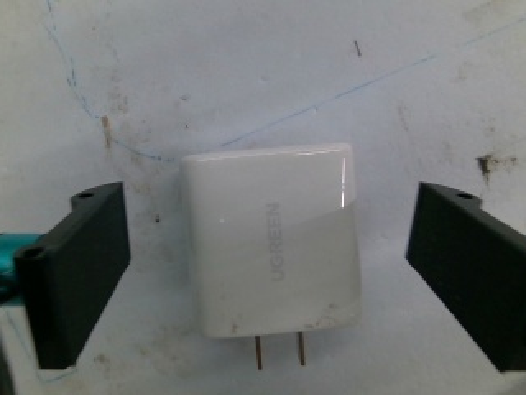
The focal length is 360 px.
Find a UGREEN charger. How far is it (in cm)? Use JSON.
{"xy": [268, 198], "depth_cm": 9.1}
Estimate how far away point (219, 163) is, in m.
0.091
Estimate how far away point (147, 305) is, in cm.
12.0
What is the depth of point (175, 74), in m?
0.116
